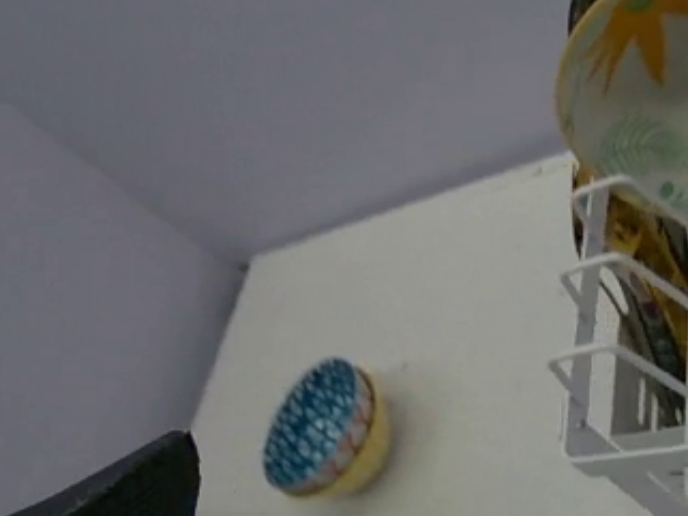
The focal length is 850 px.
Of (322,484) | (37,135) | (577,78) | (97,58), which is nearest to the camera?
(577,78)

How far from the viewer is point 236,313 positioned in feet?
3.38

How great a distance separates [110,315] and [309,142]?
0.31 m

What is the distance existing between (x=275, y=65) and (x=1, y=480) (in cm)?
48.1

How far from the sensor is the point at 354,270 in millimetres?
900

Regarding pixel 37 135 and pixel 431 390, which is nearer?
pixel 431 390

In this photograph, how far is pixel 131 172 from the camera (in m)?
1.00

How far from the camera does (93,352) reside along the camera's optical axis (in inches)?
37.66

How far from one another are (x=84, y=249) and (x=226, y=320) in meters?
0.20

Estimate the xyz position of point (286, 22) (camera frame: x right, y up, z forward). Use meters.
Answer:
(-0.047, 0.201, 0.756)

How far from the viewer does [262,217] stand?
100.7 cm

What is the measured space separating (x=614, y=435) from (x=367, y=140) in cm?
49.5

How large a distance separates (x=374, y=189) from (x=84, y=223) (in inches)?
13.00

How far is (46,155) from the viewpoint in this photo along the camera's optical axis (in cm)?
97.9

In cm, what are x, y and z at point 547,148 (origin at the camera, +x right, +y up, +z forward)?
(19.1, 10.2, 78.4)

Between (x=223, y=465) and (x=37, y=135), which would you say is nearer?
(x=223, y=465)

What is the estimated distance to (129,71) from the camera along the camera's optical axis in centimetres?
86.3

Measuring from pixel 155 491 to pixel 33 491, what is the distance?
81.7cm

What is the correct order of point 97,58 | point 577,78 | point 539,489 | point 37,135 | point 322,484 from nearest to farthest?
point 577,78 → point 539,489 → point 322,484 → point 97,58 → point 37,135

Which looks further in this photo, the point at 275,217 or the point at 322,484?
the point at 275,217

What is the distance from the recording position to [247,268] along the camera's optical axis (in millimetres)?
1108

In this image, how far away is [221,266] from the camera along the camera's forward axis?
3.639ft

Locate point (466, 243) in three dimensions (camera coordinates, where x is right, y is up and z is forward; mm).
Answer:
(116, 14, 794)
